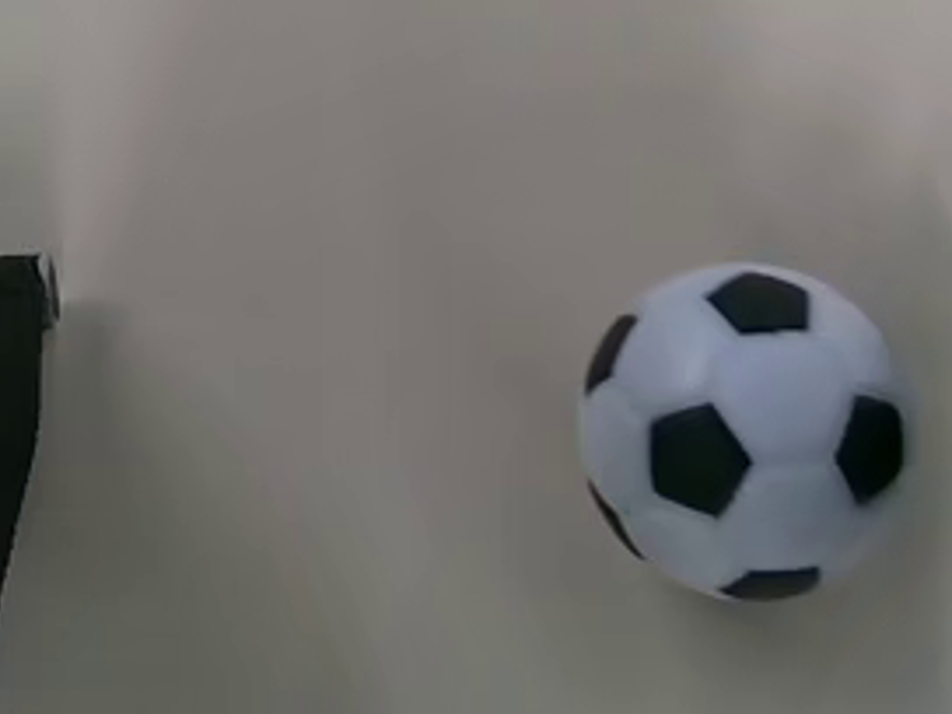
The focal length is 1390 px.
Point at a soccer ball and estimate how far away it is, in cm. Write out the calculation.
Position in the image: (743, 393)
Opposite edges: (743, 267), (743, 600)
Apparent span = 600 - 267 = 333 px
Physical span ≈ 2.4 cm
Distance from the camera = focal length * physical span / apparent span = 1390 * 2.4 / 333 = 10.0 cm
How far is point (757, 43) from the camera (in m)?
0.117
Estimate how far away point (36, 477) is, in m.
0.099
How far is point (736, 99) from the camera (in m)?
0.115
